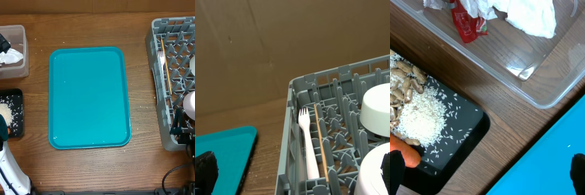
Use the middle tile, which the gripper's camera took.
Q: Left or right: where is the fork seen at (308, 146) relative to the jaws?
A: right
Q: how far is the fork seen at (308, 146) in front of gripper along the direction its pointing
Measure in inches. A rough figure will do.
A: 7 in
